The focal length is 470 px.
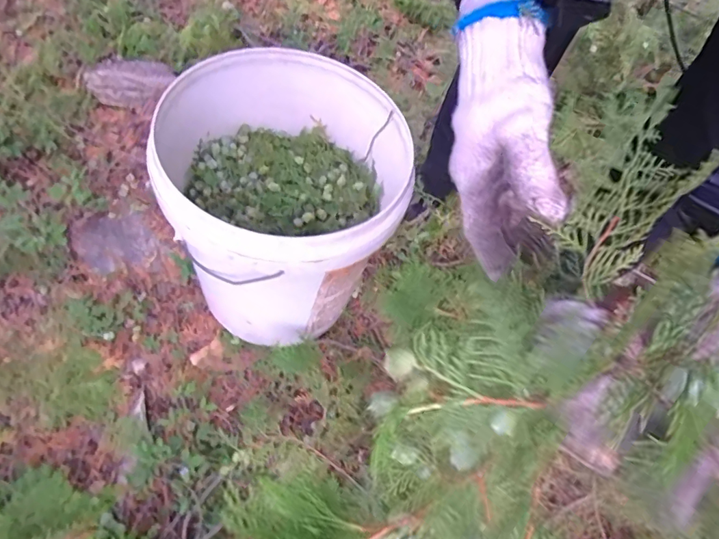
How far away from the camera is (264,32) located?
1133mm

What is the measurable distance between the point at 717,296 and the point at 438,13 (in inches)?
45.01

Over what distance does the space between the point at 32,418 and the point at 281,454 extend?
0.38 m

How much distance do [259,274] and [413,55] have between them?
2.909 feet

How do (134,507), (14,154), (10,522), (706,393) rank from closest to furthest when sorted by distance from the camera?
(706,393) → (10,522) → (134,507) → (14,154)

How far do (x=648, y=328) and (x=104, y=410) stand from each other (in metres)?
0.73

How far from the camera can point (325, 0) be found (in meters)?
1.24

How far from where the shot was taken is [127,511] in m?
0.66

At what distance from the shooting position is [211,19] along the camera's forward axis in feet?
3.32

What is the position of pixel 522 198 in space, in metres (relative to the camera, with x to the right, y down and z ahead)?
(0.096, -0.042, 0.280)

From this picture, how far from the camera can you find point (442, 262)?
0.91m

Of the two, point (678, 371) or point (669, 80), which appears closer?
point (678, 371)

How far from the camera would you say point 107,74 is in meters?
0.95

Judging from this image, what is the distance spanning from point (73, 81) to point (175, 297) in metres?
0.52

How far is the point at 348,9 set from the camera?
46.86 inches

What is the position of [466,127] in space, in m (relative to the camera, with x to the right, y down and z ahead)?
(0.074, -0.098, 0.325)

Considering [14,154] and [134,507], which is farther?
[14,154]

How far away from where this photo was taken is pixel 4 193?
0.76 meters

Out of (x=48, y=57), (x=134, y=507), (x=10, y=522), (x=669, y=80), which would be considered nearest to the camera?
(x=10, y=522)

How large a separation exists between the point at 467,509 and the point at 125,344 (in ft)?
2.21

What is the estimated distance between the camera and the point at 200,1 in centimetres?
115.5

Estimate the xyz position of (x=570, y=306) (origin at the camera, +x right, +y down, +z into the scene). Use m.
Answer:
(0.126, 0.022, 0.281)

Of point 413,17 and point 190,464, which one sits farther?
point 413,17
